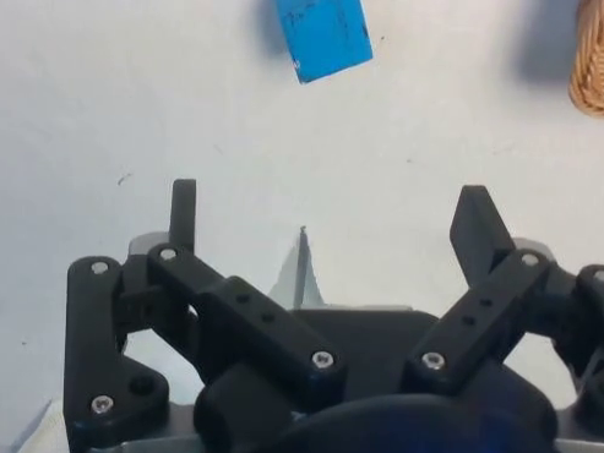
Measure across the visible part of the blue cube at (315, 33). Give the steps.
Actual size: about 4.8 cm
Edge pixels: (286, 42), (364, 20)
Size in the image = sqrt((364 - 286)^2 + (42 - 20)^2) = 81 px
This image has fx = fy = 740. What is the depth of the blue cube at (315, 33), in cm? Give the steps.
Depth = focal length * actual size / size in the image = 740 * 4.8 / 81 = 43.9 cm
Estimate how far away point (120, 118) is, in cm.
54.8
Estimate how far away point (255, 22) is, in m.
0.503
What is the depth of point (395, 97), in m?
0.550
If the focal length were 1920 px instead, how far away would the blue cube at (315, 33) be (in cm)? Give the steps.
Depth = focal length * actual size / size in the image = 1920 * 4.8 / 81 = 113.8 cm
